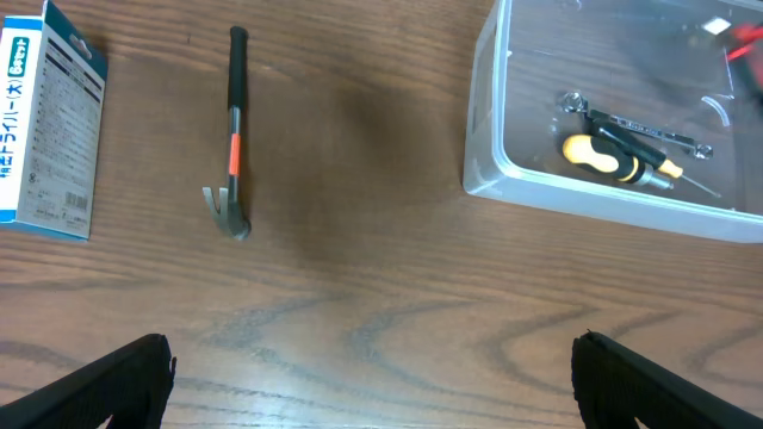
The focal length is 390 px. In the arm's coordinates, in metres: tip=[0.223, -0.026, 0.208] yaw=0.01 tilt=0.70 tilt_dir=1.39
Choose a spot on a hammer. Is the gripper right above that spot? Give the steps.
Hammer: at (234, 225)
Spot straight below the gripper: (338, 318)
Gap right in the image ≈ -0.082 m
Gap up in the image ≈ 0.070 m
Image right, in the arm's axes = (cos(yaw), sin(yaw)) = (cos(0.01), sin(0.01)) = (1.000, 0.010)
Image up, in the arm's axes = (-sin(yaw), cos(yaw)) = (-0.010, 1.000)
Move = gap right × image right + gap up × image up = -0.082 × (1.000, 0.010) + 0.070 × (-0.010, 1.000) = (-0.083, 0.069) m
Goal = tip + move = (0.223, -0.026) + (-0.083, 0.069) = (0.140, 0.043) m
Distance to move = √((-0.083)² + 0.069²) = 0.108 m
Lined up (within 0.02 m)? 0.108 ≥ 0.02, so no
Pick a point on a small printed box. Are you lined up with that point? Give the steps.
Small printed box: at (54, 73)
Spot straight below the gripper: (338, 318)
Gap right in the image ≈ -0.195 m
Gap up in the image ≈ 0.158 m
Image right, in the arm's axes = (cos(yaw), sin(yaw)) = (cos(0.01), sin(0.01)) = (1.000, 0.010)
Image up, in the arm's axes = (-sin(yaw), cos(yaw)) = (-0.010, 1.000)
Move = gap right × image right + gap up × image up = -0.195 × (1.000, 0.010) + 0.158 × (-0.010, 1.000) = (-0.197, 0.156) m
Goal = tip + move = (0.223, -0.026) + (-0.197, 0.156) = (0.026, 0.130) m
Distance to move = √((-0.197)² + 0.156²) = 0.251 m
Lined up (within 0.02 m)? 0.251 ≥ 0.02, so no
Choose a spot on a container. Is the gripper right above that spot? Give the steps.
Container: at (626, 53)
Spot straight below the gripper: (338, 318)
Gap right in the image ≈ 0.291 m
Gap up in the image ≈ 0.271 m
Image right, in the arm's axes = (cos(yaw), sin(yaw)) = (cos(0.01), sin(0.01)) = (1.000, 0.010)
Image up, in the arm's axes = (-sin(yaw), cos(yaw)) = (-0.010, 1.000)
Move = gap right × image right + gap up × image up = 0.291 × (1.000, 0.010) + 0.271 × (-0.010, 1.000) = (0.288, 0.274) m
Goal = tip + move = (0.223, -0.026) + (0.288, 0.274) = (0.511, 0.248) m
Distance to move = √(0.288² + 0.274²) = 0.398 m
Lined up (within 0.02 m)? 0.398 ≥ 0.02, so no
